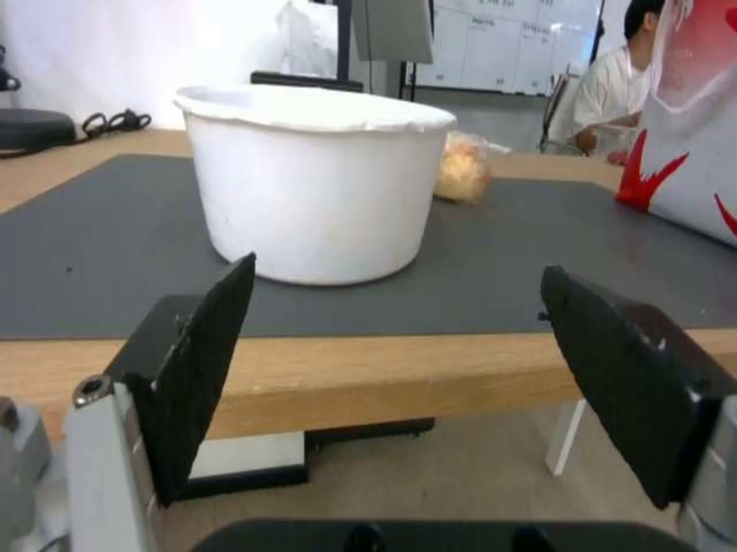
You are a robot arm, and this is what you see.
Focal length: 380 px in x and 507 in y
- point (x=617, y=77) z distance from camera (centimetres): 196.5
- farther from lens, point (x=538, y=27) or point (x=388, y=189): point (x=538, y=27)
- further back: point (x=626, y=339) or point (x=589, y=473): point (x=589, y=473)
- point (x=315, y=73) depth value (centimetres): 70.1
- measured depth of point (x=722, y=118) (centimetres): 40.0
